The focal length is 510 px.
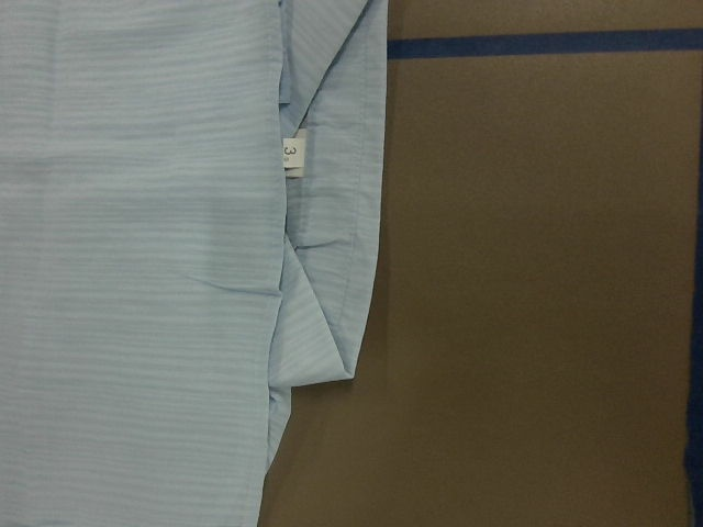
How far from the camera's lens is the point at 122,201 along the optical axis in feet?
0.922

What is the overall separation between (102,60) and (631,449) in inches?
13.34

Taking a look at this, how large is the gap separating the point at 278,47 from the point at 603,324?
0.691ft

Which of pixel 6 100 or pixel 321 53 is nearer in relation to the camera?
pixel 321 53

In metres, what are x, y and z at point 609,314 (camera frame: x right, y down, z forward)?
(0.117, 0.024, 0.232)

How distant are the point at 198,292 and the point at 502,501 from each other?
184 mm

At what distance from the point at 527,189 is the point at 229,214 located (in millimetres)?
152

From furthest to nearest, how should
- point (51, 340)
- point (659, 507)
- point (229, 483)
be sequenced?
point (51, 340), point (229, 483), point (659, 507)

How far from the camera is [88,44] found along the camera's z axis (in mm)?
290

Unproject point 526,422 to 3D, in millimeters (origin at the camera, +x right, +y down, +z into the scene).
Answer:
(81, 75, 238)

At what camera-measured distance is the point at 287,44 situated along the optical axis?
0.264 m

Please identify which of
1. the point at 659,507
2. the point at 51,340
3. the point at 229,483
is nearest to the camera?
the point at 659,507

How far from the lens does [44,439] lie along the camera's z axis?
0.942 feet

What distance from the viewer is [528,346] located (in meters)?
0.239

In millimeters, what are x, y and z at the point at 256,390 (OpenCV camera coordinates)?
(-50, 66, 263)

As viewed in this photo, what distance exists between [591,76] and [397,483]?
0.708 ft

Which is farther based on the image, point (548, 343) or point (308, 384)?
point (308, 384)

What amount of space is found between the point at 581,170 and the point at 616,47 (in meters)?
0.060

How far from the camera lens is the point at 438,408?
24.6 centimetres

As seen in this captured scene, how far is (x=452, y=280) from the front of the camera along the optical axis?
247 millimetres

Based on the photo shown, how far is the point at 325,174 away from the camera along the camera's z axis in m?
0.260

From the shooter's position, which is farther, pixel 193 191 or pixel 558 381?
pixel 193 191

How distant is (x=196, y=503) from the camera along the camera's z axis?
0.879 feet
